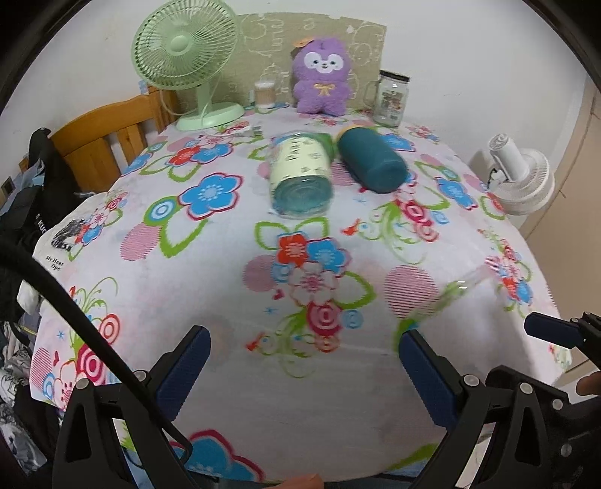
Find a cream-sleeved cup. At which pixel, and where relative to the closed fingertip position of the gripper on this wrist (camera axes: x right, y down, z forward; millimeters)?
(301,173), offset (-1, -114, 64)

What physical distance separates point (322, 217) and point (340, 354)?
146 millimetres

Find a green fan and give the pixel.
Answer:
(188, 64)

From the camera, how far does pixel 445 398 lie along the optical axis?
0.061 m

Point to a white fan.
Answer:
[518,177]

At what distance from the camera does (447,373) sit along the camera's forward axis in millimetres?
69

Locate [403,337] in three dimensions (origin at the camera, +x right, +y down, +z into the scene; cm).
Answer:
(5.1, 3.7, 10.5)

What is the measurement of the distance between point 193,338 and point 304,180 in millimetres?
159

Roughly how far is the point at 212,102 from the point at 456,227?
66.4cm

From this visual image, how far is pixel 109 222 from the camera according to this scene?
23.6 cm

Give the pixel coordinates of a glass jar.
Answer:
(391, 98)

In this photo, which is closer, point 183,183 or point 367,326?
point 367,326

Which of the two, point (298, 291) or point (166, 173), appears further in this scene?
point (166, 173)

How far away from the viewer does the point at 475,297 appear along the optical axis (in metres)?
0.191

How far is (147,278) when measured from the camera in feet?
0.620

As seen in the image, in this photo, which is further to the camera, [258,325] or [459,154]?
[459,154]

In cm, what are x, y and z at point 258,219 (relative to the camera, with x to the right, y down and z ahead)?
(-4.7, -4.6, 24.0)

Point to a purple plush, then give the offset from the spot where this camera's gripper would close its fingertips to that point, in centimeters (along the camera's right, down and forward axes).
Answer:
[321,81], offset (4.4, -45.0, 27.8)

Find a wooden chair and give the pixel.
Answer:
(109, 139)

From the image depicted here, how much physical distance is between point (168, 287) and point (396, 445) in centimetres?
22.8

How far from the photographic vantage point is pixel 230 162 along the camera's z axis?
12.43 inches

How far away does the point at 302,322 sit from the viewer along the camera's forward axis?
0.175 m

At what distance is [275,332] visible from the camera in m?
0.169
